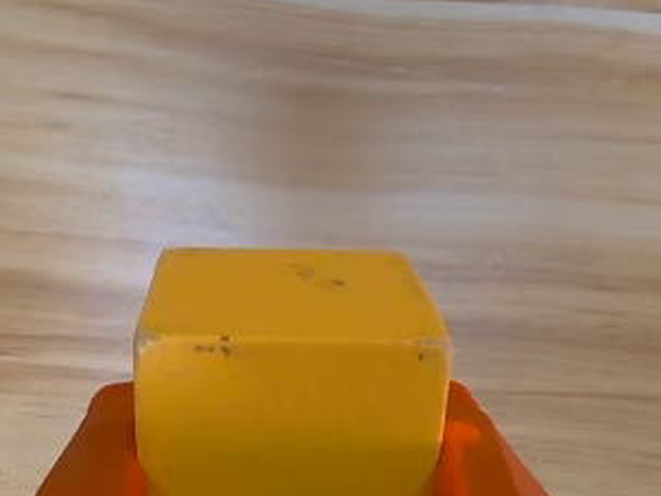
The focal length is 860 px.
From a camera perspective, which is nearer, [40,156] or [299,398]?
[299,398]

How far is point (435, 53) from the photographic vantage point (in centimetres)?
26.4

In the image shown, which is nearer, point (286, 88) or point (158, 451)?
point (158, 451)

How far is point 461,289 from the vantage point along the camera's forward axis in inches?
11.05

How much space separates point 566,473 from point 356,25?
0.16 metres

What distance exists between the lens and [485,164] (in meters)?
0.27

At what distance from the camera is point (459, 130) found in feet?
0.88

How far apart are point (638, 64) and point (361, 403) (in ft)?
0.63

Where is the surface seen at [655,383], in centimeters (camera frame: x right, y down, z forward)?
(10.7, 4.5, 29.1)

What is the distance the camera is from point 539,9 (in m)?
0.26

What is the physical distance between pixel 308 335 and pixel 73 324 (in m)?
0.19

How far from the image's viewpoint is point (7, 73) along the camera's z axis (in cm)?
26.0

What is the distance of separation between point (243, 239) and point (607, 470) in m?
0.15

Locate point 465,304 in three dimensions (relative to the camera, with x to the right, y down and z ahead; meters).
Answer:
(0.043, 0.019, 0.282)

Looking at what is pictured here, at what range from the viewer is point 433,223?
27.5 centimetres

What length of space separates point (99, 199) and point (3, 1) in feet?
0.21

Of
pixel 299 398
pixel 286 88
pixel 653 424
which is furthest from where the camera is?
pixel 653 424

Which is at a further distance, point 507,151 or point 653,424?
point 653,424

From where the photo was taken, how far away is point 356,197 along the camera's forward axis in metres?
0.27

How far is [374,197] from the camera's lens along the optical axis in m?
0.27

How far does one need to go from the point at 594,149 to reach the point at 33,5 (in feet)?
0.57

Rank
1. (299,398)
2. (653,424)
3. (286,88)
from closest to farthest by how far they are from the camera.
(299,398)
(286,88)
(653,424)

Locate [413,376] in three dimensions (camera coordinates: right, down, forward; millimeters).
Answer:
(11, 17, 112)
